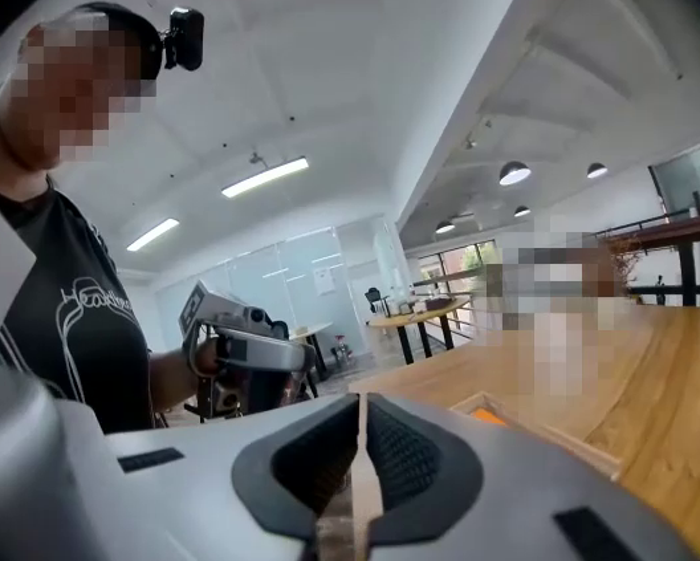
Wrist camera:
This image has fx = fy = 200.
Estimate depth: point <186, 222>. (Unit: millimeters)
It's about 3886 mm away.
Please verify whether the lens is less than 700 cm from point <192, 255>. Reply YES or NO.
YES.
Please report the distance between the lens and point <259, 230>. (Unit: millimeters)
It's 4018 mm away.
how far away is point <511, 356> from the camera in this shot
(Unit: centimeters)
Maybe 47.9 cm.
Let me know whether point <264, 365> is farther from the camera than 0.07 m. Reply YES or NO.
YES.
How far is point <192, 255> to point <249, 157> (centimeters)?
I'd say 261.3 cm.
